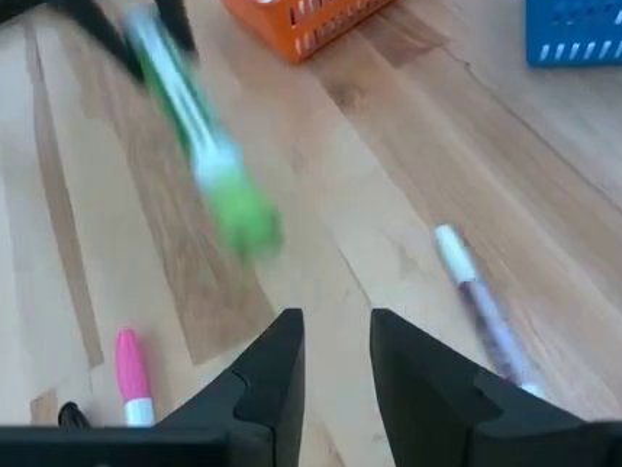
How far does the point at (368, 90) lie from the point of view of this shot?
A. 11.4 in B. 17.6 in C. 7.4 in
A
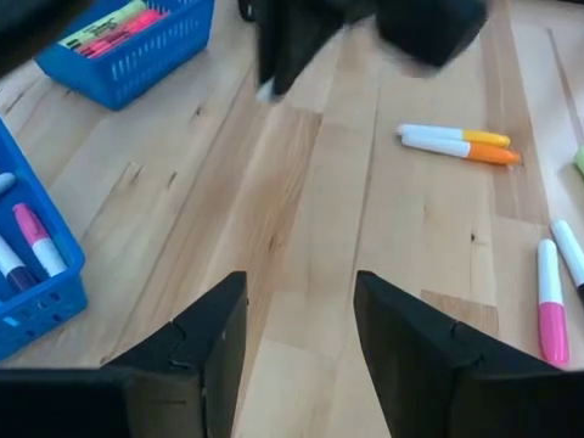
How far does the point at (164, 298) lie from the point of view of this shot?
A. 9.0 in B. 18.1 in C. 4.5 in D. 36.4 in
A
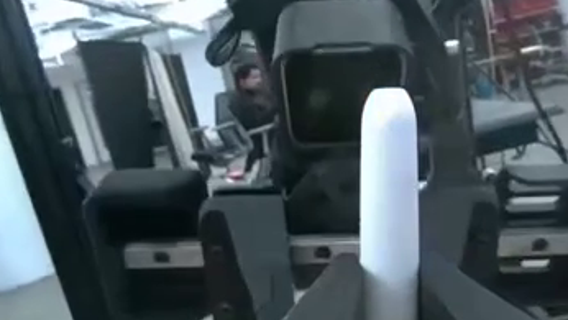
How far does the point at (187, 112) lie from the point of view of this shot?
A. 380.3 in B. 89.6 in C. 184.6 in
C
